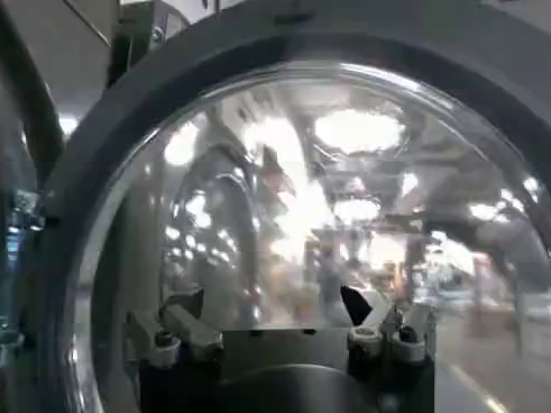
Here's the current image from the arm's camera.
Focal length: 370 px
[request] In three-dimensional space, how far apart are point (94, 19) and point (103, 74)?
[reply] 67 mm
[request] Which sits in front relative to the camera, point (15, 73) or point (103, 74)?
[reply] Point (15, 73)
[request] Report the depth value at point (158, 34).
[reply] 622 mm
[request] What depth does the camera see point (61, 80) at?
[reply] 413 mm
[request] Can you tell how far point (94, 19) is from the camera?
[reply] 467 mm
[request] What distance separates point (75, 85) from the camera?
[reply] 437 mm
